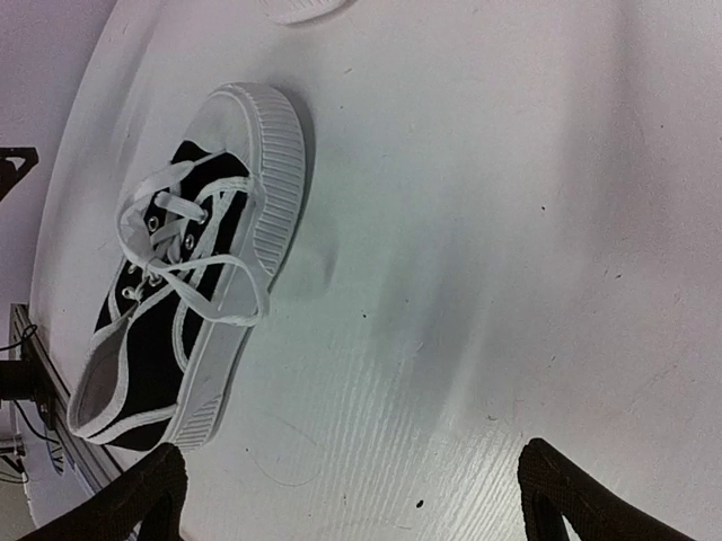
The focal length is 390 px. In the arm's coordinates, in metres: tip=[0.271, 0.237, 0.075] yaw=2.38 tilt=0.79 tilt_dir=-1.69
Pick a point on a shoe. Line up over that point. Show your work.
Shoe: at (207, 228)
Spot straight below the gripper: (450, 409)
Error right in the image ~ -0.109 m
Error up in the image ~ 0.087 m
Image right, in the arm's axes = (cos(yaw), sin(yaw)) = (cos(2.38), sin(2.38)) = (-0.724, 0.690)
Image up, in the arm's axes = (-sin(yaw), cos(yaw)) = (-0.690, -0.724)
Move = error right * image right + error up * image up = -0.109 * (-0.724, 0.690) + 0.087 * (-0.690, -0.724) = (0.019, -0.138) m
Goal = tip + move = (0.271, 0.237) + (0.019, -0.138) = (0.290, 0.099) m
Length of the move = sqrt(0.019**2 + (-0.138)**2) = 0.139 m
Lined up before the move (within 0.02 m)? 0.139 >= 0.02, so no
